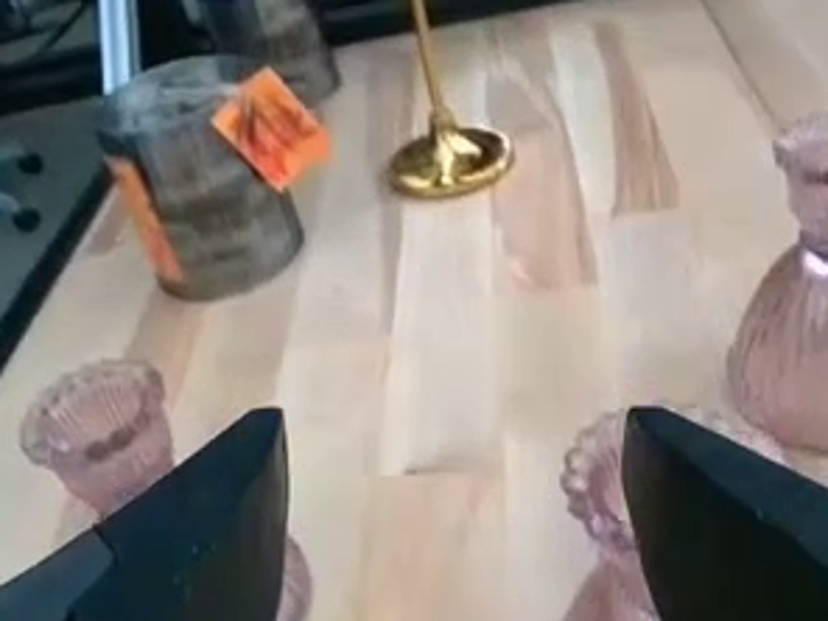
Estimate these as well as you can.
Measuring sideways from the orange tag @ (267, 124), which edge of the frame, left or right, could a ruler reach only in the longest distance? right
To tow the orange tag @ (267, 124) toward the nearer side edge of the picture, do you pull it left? yes
